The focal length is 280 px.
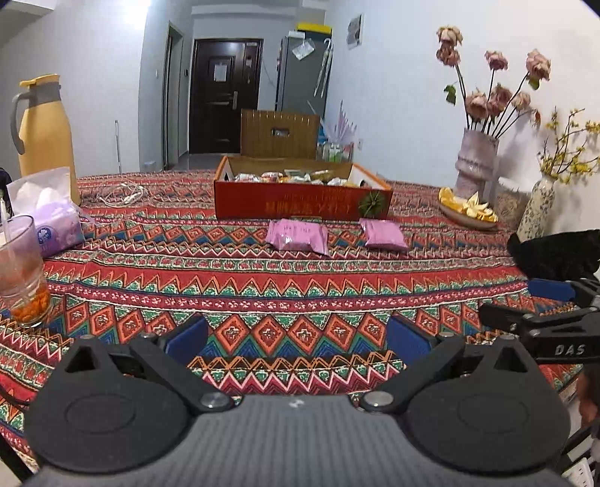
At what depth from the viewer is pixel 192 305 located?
0.283m

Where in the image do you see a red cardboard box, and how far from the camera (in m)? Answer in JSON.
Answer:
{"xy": [300, 204], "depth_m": 0.490}

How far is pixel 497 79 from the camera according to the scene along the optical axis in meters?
0.650

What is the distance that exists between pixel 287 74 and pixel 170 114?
6.098 ft

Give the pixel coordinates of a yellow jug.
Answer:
[45, 127]

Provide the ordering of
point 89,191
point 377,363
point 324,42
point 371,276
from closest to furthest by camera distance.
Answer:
1. point 377,363
2. point 371,276
3. point 89,191
4. point 324,42

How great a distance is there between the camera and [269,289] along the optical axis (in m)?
0.323

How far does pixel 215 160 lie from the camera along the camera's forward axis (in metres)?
4.085

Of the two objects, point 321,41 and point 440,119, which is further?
point 321,41

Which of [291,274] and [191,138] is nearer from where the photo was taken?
[291,274]

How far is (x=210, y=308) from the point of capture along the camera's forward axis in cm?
28.3

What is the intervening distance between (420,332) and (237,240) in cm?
34.6

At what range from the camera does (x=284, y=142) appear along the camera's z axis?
1.319m

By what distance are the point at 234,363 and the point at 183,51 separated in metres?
4.682

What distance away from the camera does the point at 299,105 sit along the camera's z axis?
288.2cm

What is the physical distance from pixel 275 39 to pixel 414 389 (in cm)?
515.1

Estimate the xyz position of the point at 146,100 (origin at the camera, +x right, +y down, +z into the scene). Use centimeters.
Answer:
(-161.4, -158.4, 235.0)

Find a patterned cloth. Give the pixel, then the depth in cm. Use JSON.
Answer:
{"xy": [300, 270], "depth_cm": 36.4}

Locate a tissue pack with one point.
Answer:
[52,217]

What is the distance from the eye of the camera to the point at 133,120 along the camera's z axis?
222.4cm

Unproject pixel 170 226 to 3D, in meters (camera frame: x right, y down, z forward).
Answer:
(-0.216, -0.039, 0.439)
